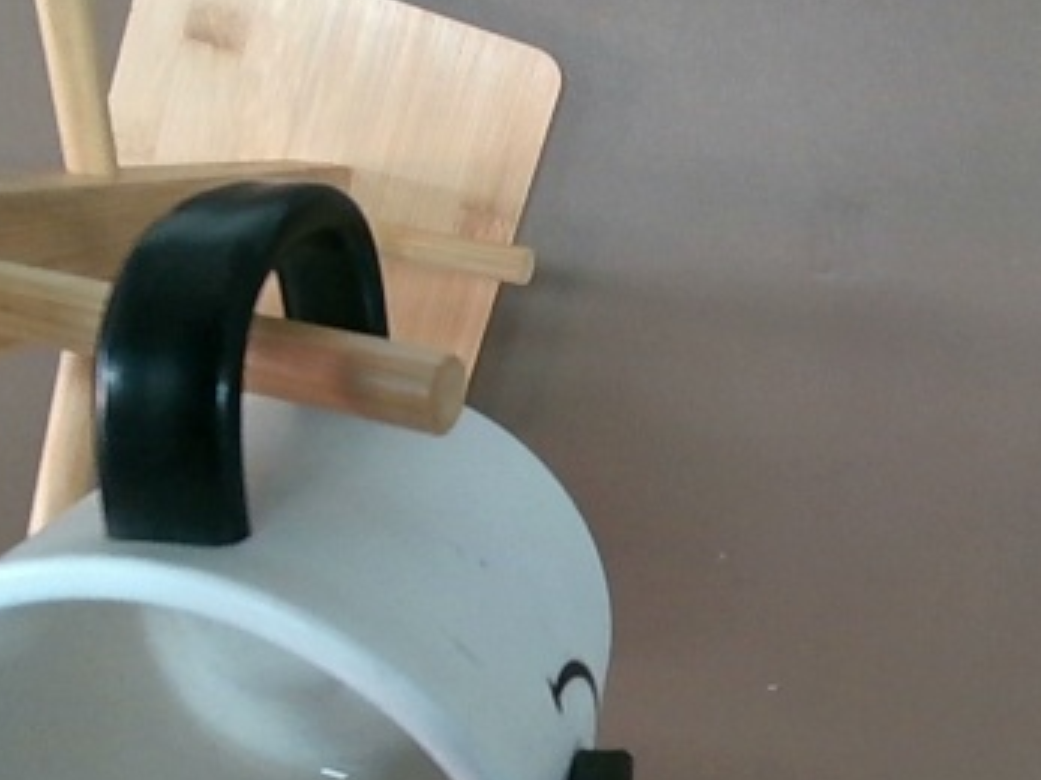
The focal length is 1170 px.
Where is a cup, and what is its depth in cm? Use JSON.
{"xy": [94, 739], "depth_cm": 17.4}
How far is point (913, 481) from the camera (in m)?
0.487
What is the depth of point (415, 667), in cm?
12.2
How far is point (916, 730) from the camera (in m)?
0.509
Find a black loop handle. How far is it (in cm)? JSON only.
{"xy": [175, 337], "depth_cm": 11.9}
